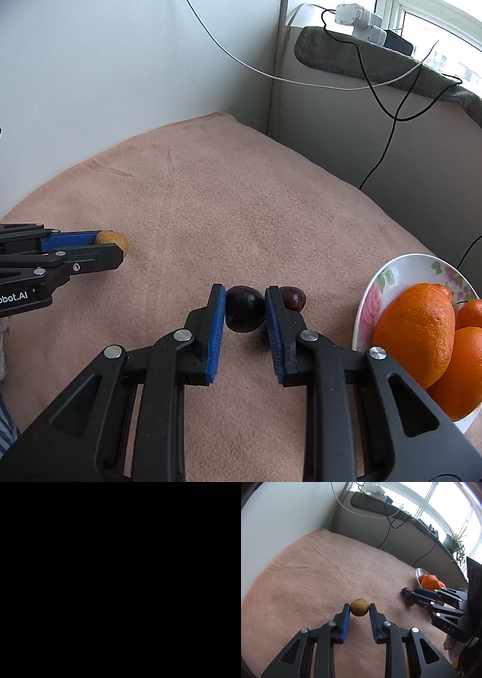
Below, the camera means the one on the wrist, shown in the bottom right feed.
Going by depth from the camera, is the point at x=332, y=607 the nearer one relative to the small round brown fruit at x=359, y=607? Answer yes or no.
No
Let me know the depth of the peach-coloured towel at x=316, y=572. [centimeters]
16.3 cm.
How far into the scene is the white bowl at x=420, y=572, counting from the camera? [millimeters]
Close to 286 mm.
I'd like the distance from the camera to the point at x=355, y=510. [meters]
Around 0.336 m.
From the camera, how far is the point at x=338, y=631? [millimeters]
The camera is 73 mm from the point at x=338, y=631.
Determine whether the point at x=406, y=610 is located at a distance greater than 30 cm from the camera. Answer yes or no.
No
